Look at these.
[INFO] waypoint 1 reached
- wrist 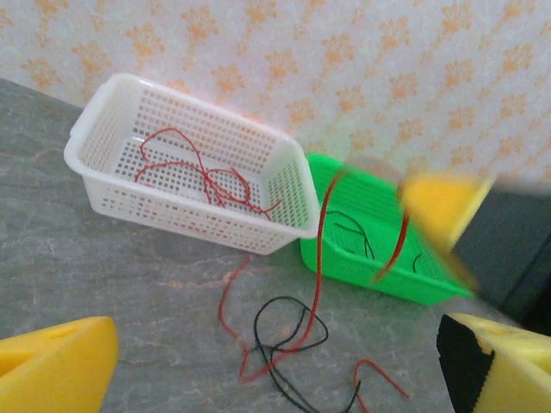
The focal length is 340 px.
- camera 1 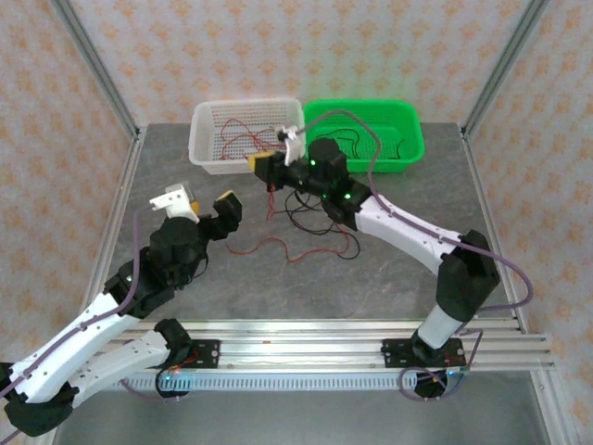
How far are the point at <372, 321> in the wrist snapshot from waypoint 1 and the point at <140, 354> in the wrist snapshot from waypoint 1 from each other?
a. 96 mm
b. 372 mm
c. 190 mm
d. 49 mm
b

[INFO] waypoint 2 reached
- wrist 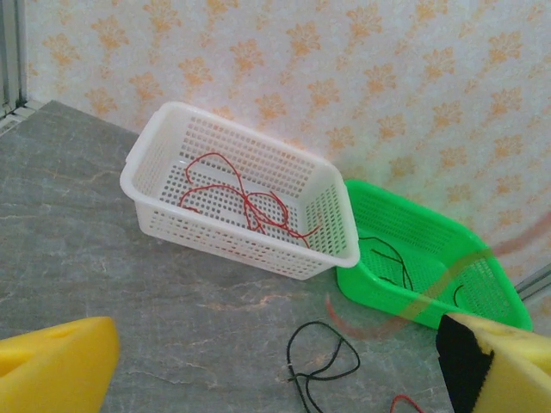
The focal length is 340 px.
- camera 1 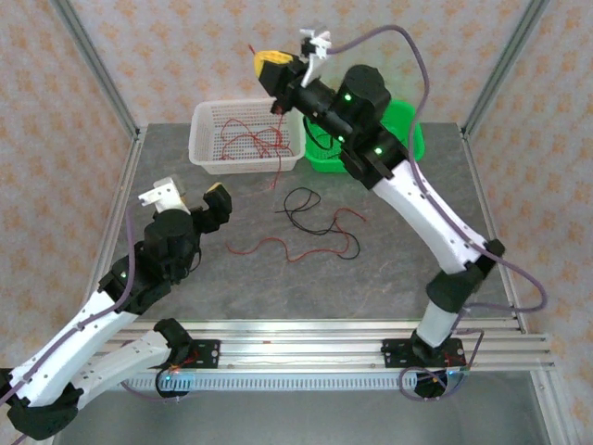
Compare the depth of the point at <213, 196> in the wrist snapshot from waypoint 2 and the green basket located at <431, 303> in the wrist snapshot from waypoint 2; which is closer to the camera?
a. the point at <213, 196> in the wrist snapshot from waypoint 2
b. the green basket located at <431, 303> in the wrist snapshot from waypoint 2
b

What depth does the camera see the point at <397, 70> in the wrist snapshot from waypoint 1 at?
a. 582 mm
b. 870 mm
a

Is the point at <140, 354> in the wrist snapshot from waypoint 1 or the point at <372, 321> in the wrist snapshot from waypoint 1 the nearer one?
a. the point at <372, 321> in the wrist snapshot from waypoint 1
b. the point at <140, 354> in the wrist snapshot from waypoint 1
b

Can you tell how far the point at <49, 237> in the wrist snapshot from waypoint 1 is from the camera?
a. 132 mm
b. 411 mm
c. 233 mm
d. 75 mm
b

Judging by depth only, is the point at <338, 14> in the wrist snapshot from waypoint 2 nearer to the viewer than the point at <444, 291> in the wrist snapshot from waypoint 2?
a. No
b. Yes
b

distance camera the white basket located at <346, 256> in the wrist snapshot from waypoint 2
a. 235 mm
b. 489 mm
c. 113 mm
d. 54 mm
b

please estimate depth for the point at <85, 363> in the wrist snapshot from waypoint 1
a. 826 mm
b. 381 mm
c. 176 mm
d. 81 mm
d

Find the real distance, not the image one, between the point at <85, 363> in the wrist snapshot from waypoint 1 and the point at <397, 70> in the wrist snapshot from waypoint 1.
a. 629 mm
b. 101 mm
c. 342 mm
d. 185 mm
a

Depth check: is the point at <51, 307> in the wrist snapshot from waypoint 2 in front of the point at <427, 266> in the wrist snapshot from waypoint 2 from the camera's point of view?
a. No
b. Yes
b

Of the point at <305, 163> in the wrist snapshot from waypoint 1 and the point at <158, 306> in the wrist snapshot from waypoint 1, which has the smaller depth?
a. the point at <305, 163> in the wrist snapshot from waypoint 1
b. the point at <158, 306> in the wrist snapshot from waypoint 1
b

